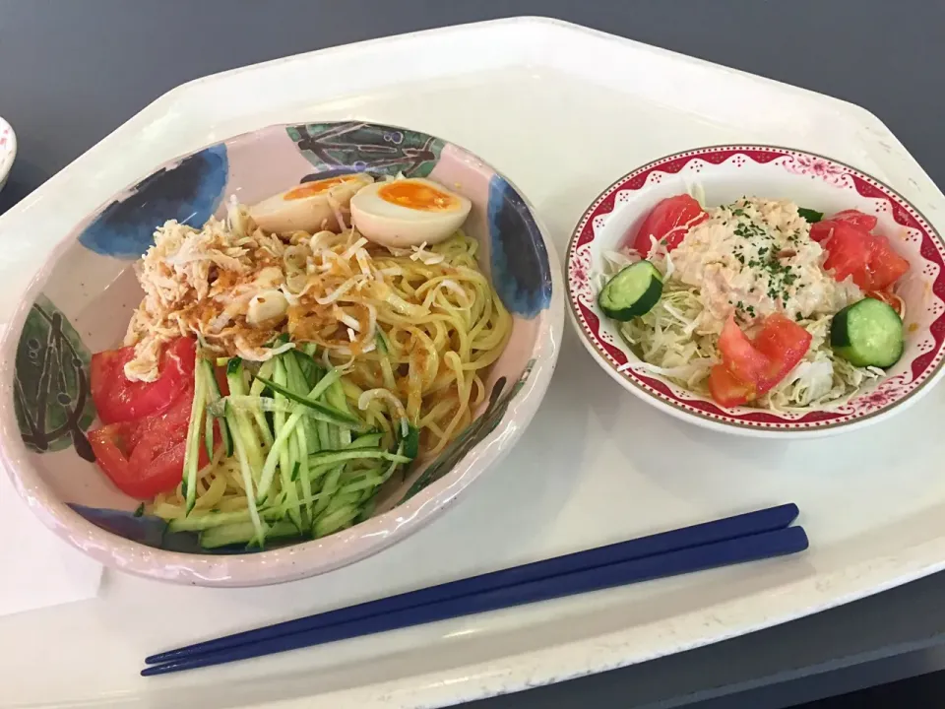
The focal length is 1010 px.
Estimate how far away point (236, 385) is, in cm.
34.1
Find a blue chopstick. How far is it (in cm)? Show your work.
Pixel: (520, 596)
Endpoints: (146, 670), (805, 537)
Size in the image = √((805 - 146)² + (670 - 537)²) = 672 px
Actual size ≈ 20.5 cm
Distance = focal length · actual size / size in the image = 1010 · 20.5 / 672 = 30.8 cm
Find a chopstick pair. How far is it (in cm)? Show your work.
Pixel: (515, 587)
Endpoints: (146, 671), (800, 528)
Size in the image = √((800 - 146)² + (671 - 528)²) = 669 px
Actual size ≈ 20.5 cm
Distance = focal length · actual size / size in the image = 1010 · 20.5 / 669 = 30.9 cm
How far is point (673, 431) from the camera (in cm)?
34.8
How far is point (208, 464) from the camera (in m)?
0.340
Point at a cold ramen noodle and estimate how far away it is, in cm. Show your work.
Pixel: (295, 357)
Endpoints: (115, 484), (470, 239)
Size in the image = √((470 - 115)² + (484 - 239)²) = 431 px
Actual size ≈ 15.0 cm
Distance = focal length · actual size / size in the image = 1010 · 15.0 / 431 = 35.2 cm
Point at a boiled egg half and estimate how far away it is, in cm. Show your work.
Pixel: (309, 205)
Endpoints: (256, 223), (373, 181)
Size in the image = √((373 - 256)² + (223 - 181)²) = 124 px
Actual size ≈ 4.7 cm
Distance = focal length · actual size / size in the image = 1010 · 4.7 / 124 = 38.3 cm
